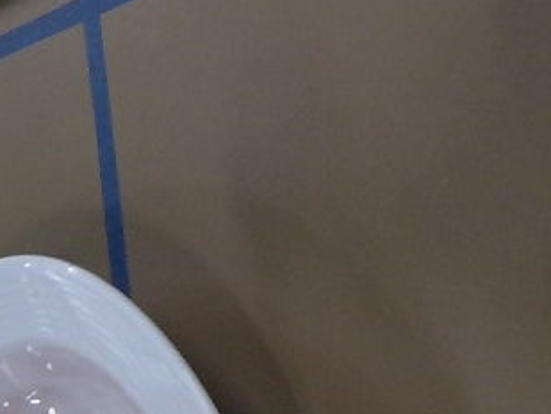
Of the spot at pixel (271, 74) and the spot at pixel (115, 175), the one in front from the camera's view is the spot at pixel (271, 74).
